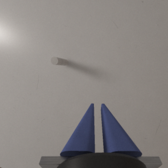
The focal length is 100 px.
lateral correction for the cylinder	left: 3.4 inches
forward gap from the jaw tips along the gripper's pointing direction to the cylinder	5.2 inches
